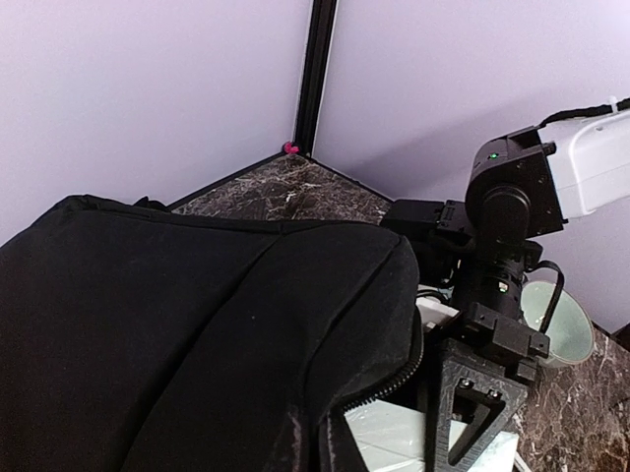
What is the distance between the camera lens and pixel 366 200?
1.748 ft

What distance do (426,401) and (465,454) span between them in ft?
0.135

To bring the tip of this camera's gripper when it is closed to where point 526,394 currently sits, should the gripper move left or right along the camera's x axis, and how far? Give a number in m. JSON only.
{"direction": "right", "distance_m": 0.129}

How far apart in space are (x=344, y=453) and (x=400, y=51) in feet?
1.833

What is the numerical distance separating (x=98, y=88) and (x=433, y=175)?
1.681 ft

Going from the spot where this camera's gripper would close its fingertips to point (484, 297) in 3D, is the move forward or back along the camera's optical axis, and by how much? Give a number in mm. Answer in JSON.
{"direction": "forward", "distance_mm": 115}

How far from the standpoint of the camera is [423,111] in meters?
0.502

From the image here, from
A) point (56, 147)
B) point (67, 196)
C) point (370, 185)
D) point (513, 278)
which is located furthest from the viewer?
point (370, 185)

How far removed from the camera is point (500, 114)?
42.2 centimetres

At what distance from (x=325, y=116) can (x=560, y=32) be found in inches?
17.74

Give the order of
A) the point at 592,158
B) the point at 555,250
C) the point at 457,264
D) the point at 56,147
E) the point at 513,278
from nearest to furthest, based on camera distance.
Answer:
the point at 592,158 → the point at 513,278 → the point at 457,264 → the point at 56,147 → the point at 555,250

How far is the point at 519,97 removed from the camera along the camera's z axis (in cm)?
39.1

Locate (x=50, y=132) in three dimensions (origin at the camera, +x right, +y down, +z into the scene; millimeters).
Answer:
(-278, -114, 282)

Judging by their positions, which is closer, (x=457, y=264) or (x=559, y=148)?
(x=559, y=148)

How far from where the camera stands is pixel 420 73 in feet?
1.551

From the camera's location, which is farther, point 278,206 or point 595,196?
point 278,206

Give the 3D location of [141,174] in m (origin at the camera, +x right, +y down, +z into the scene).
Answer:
(-0.225, -0.086, 0.417)

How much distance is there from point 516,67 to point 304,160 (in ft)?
1.288

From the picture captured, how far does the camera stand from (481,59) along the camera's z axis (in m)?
0.400

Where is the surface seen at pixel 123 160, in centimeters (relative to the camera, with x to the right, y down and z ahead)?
(-23.4, -9.8, 38.2)

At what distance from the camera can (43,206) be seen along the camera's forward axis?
313mm

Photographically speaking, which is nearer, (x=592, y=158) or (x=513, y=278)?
(x=592, y=158)

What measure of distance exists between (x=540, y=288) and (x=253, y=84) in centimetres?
51.0

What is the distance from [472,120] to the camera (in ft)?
1.491

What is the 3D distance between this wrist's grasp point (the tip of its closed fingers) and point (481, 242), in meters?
0.170

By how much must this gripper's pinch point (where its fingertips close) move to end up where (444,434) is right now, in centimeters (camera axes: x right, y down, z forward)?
(7.4, 5.6, 6.3)

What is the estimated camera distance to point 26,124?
0.826 feet
